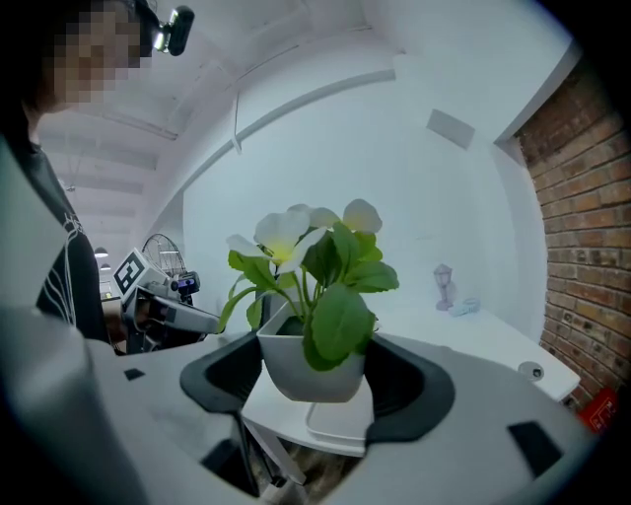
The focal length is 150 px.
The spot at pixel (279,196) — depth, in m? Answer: Approx. 0.827 m
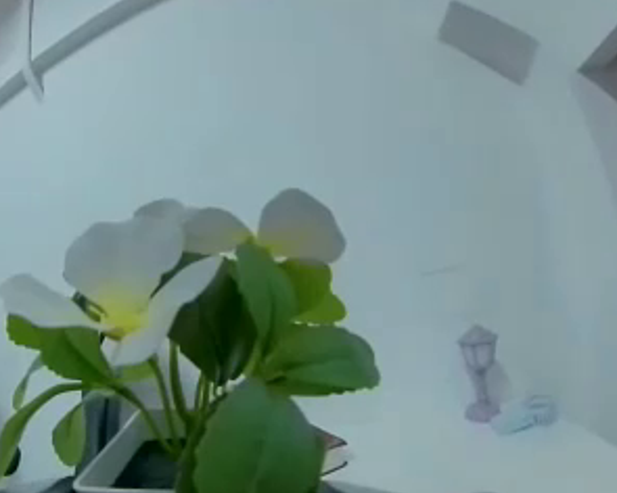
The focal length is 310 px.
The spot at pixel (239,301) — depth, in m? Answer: Approx. 0.096 m
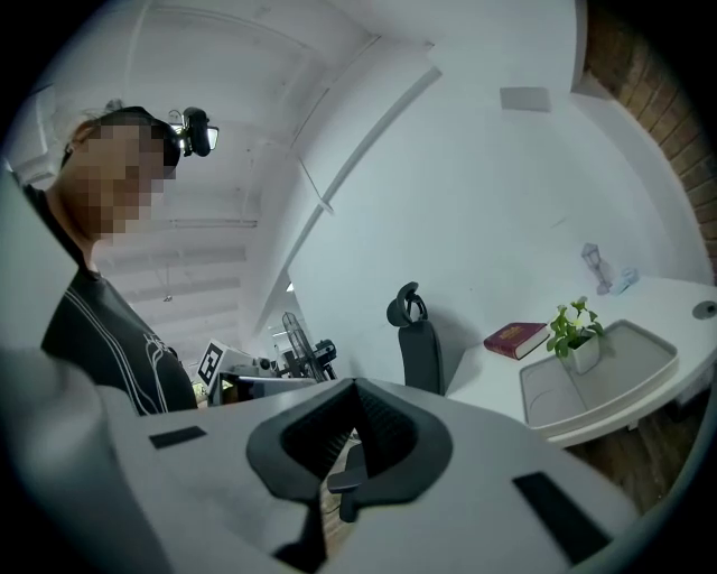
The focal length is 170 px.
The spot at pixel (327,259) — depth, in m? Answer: Approx. 1.362 m
